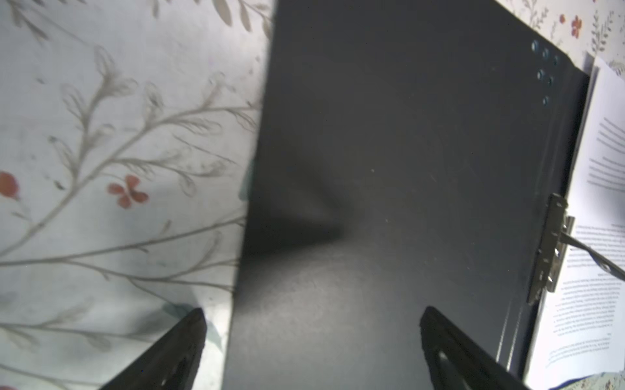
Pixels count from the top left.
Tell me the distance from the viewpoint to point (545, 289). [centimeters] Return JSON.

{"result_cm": 21.4}

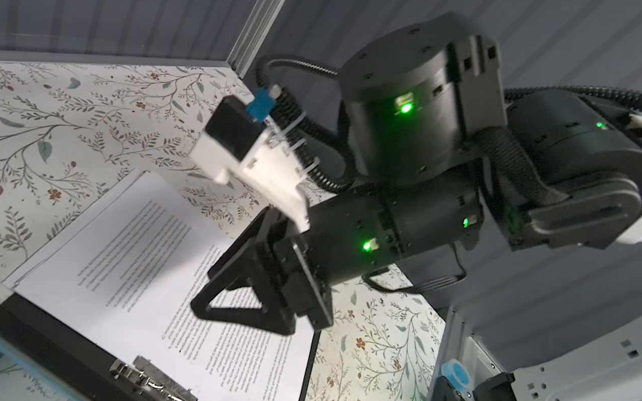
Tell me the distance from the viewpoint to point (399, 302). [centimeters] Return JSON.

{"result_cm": 66.1}

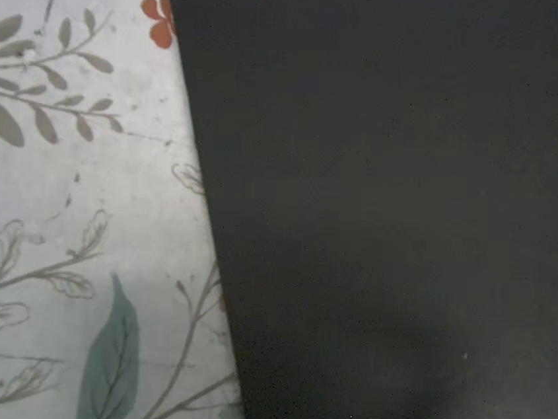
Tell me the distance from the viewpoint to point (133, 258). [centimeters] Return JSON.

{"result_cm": 12.9}

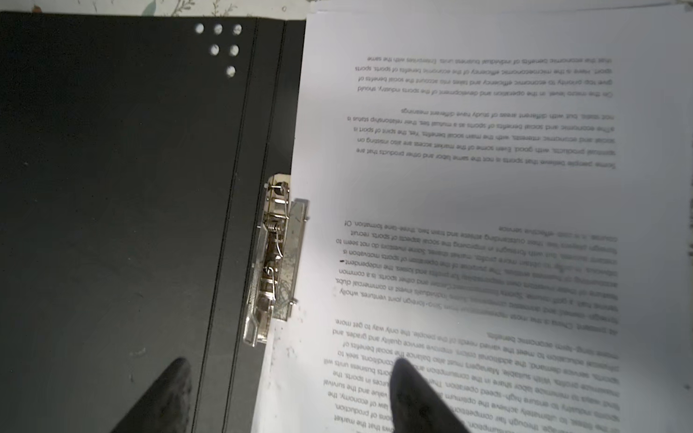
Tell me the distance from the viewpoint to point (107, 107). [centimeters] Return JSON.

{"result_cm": 20.6}

